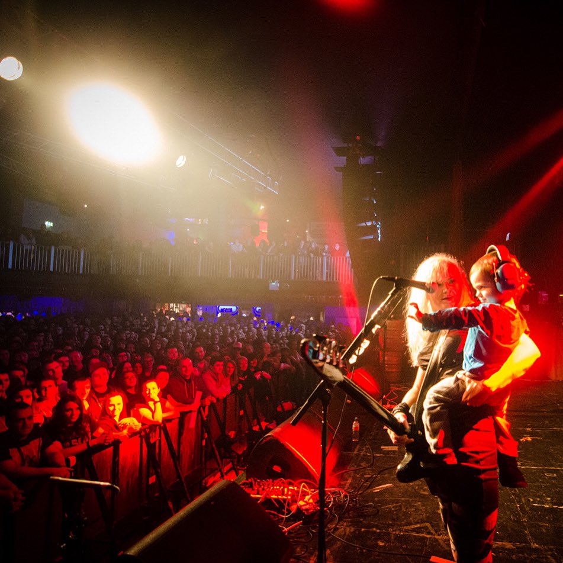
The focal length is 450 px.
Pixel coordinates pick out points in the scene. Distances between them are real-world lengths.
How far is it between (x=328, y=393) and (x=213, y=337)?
8.44 metres

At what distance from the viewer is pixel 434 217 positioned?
25.9 ft

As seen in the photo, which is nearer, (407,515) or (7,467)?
(7,467)

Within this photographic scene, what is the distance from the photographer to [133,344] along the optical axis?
348 inches

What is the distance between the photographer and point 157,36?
209 inches

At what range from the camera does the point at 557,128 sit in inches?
211

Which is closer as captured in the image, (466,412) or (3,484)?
(466,412)

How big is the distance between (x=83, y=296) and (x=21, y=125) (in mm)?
6860

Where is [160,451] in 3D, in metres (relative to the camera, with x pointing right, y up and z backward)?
(-1.35, -1.90, -4.97)

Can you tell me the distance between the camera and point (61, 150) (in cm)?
1330

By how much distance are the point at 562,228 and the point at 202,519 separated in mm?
9934

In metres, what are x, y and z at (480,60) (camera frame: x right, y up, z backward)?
(1.90, 2.11, -4.25)

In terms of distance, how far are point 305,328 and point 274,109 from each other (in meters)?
9.21

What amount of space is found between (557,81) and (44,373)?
6.35 m

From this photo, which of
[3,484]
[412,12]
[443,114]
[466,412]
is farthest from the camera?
[443,114]

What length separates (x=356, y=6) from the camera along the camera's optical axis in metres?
3.78

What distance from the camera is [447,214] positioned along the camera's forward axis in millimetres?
8055

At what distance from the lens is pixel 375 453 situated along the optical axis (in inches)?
221

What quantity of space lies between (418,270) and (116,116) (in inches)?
320

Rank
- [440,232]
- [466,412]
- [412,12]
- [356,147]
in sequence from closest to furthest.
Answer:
[466,412] < [412,12] < [356,147] < [440,232]

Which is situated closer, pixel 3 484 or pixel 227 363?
pixel 3 484

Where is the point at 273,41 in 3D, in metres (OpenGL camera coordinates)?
(-0.08, 2.55, -4.72)

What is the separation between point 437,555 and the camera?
3.12 meters
